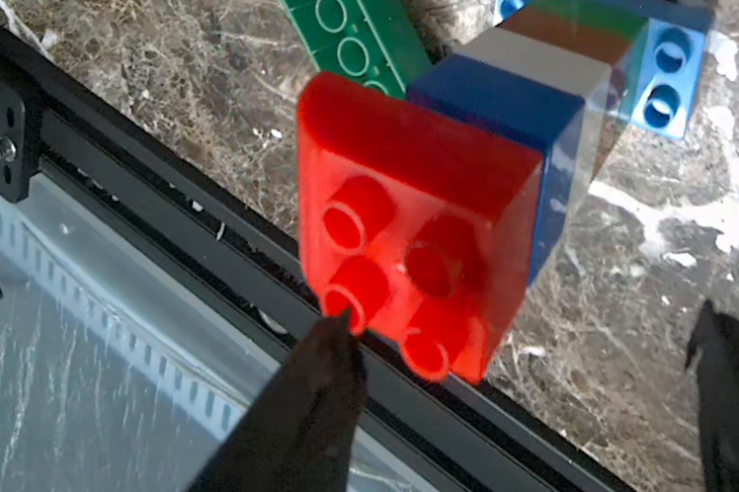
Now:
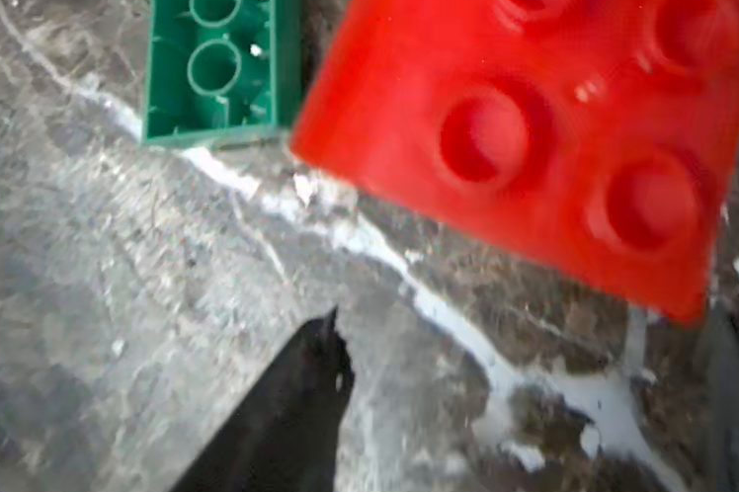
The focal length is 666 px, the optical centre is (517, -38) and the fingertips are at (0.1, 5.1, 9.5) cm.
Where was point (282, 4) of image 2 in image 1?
[391, 42]
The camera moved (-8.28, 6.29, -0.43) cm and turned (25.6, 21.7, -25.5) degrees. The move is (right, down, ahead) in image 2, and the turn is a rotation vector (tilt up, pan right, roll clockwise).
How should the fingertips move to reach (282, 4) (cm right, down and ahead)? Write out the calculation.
In image 1: (391, 42)
Lens distortion: small
With the camera's turn undone = (391, 42) rotated by (-25.6, -21.7, 25.5) degrees = (-65, 265)
Disparity in x = -65 - 282 = -347 px
Pixels from centre = -65 - 517 = -582 px
Depth = (focal length * move right - pixels from centre * move ahead) / disparity = (666 * (-8.28) - (-582) * (-0.43)) / (-347) = (-5514.48 - 250.26) / (-347) = -5764.74 / (-347) = 16.6 cm
Right of the camera = (x - centre x) * depth / focal length = (282 - 517) * 16.6 / 666 = -5.9 cm
Down from the camera = (y - centre y) * depth / focal length = (4 - (-38)) * 16.6 / 666 = 1.0 cm
Offset = (right, down, depth) - fingertips = (-5.9, 1.0, 16.6) - (0.1, 5.1, 9.5) = (-6.0, -4.1, 7.1) cm
If I closed now, would that point be between the fingertips? no
